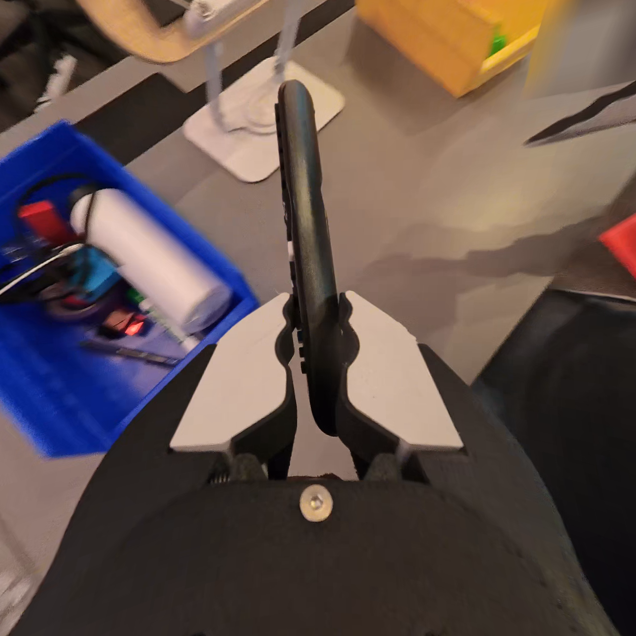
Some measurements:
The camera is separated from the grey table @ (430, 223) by 39.1 centimeters.
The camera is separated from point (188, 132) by 41.8 centimeters.
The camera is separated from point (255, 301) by 29.8 centimeters.
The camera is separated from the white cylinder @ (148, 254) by 28.5 centimeters.
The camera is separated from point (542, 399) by 32.5 centimeters.
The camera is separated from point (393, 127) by 43.4 centimeters.
